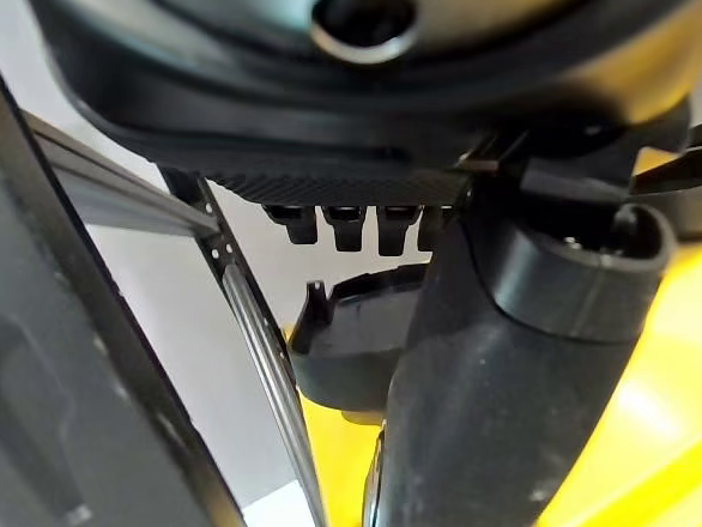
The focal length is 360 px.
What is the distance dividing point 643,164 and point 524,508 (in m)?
0.08

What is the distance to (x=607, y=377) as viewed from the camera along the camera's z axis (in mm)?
64

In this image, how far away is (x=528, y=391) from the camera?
6.7 cm

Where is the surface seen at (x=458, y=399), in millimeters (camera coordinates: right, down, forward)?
(22, 28, 72)

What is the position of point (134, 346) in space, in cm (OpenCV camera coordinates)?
(-4.8, 1.9, 8.3)

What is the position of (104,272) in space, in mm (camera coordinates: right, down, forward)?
(-54, 2, 82)

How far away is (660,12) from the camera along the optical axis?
0.04 m

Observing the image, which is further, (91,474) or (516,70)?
(91,474)

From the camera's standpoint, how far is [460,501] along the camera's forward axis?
0.272 ft

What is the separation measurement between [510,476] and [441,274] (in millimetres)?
47

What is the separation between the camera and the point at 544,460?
2.88 inches

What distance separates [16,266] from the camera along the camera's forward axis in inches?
2.81

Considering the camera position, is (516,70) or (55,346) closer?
(516,70)

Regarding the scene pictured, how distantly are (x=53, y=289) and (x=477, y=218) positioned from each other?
0.274 ft

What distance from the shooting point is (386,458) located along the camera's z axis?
96mm

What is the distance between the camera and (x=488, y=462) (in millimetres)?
76

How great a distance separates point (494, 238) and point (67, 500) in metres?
0.10

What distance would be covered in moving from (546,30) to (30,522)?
0.12 meters

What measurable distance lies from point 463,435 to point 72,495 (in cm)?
8.3

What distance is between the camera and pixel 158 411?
0.08 meters
